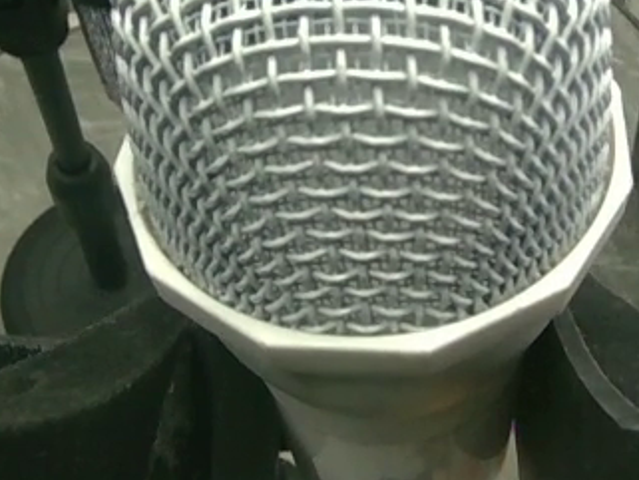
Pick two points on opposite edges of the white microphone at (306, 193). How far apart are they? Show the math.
Actual size ≈ 5.0 cm
Opposite edges: (124, 197), (630, 186)
Size in the image = sqrt((630 - 124)^2 + (197 - 186)^2) = 506 px
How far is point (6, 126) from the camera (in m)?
0.491
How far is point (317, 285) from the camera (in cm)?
7.3
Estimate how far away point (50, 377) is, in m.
0.072
